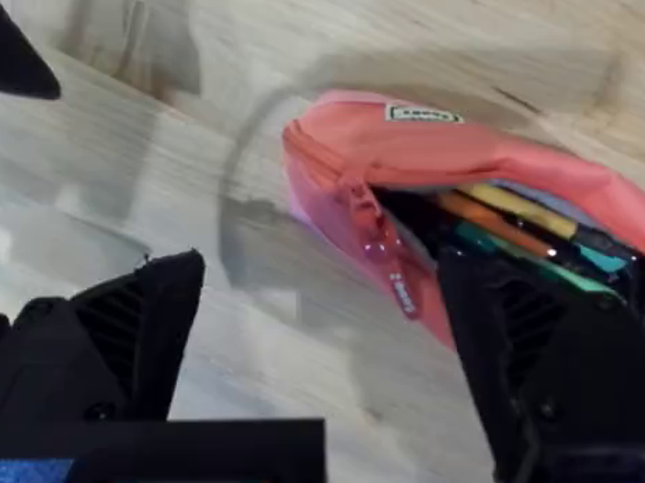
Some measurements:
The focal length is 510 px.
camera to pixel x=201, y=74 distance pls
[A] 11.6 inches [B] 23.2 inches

A

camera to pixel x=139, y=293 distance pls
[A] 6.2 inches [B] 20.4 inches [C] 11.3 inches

A

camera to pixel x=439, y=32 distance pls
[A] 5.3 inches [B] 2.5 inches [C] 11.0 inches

C

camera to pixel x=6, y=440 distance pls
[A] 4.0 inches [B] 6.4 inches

A

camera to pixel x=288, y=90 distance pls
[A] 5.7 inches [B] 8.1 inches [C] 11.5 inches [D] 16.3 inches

C

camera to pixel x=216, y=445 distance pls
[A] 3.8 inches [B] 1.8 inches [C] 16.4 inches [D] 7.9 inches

A

